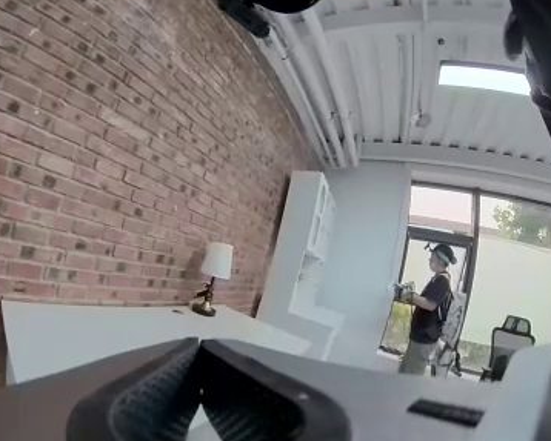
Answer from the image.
Operator: Is it the case that the surface at (299, 92) lies farther from the camera than the surface at (22, 329)?
Robot: yes
Operator: Say the depth of the surface at (391, 355).
Robot: 2.62 m
Operator: Depth reading at the surface at (139, 129)?
Robot: 0.74 m
